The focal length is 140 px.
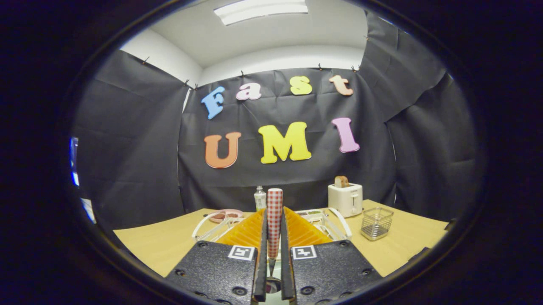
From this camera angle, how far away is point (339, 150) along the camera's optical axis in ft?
2.90

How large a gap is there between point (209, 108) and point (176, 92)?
0.45 metres

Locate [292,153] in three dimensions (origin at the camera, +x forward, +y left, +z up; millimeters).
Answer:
(918, -115, 18)

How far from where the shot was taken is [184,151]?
93.8 centimetres

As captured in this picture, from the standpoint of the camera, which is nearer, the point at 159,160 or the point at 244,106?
the point at 159,160

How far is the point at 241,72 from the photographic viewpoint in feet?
3.58

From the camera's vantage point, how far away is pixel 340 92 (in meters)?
0.97

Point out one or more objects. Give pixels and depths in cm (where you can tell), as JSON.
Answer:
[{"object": "white toaster", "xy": [345, 199], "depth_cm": 51.4}, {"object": "bench-edge wire basket", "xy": [376, 223]}, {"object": "small clear bottle", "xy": [260, 198]}, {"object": "ceiling light", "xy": [261, 10]}, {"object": "red-checked-handled metal spoon", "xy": [274, 220], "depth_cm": 11.6}]

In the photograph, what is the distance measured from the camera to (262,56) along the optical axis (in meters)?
1.36

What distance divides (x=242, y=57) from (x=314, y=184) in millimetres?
2106

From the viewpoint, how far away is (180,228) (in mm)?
420

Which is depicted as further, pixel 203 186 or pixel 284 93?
pixel 284 93

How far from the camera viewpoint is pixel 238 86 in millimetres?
1086

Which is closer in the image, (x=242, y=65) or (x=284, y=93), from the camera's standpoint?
(x=284, y=93)

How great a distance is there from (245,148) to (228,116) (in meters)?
0.35

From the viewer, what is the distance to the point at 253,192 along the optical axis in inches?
34.73

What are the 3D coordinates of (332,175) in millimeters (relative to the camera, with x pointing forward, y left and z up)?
(856, -385, -149)

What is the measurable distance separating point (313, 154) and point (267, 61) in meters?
1.47
